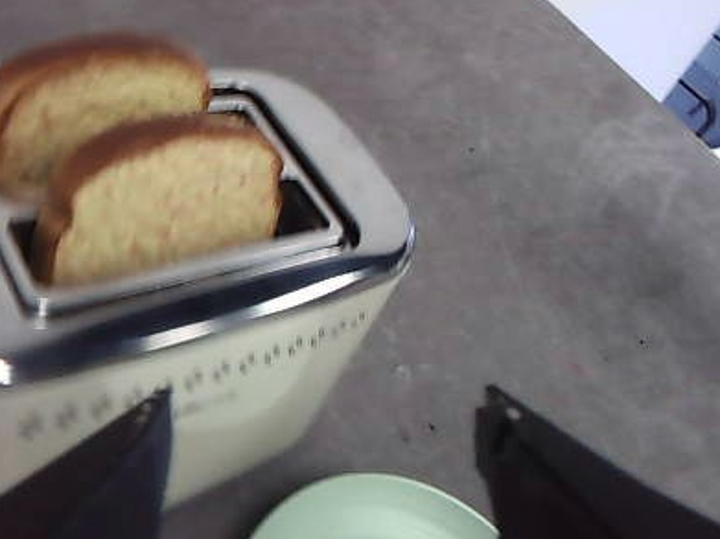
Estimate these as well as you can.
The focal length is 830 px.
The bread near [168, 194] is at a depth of 0.337m.
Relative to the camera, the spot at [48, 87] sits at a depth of 0.338m.
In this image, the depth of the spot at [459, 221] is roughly 0.756m.
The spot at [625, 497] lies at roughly 0.096m from the camera.
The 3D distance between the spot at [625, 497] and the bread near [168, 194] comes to 0.270m.
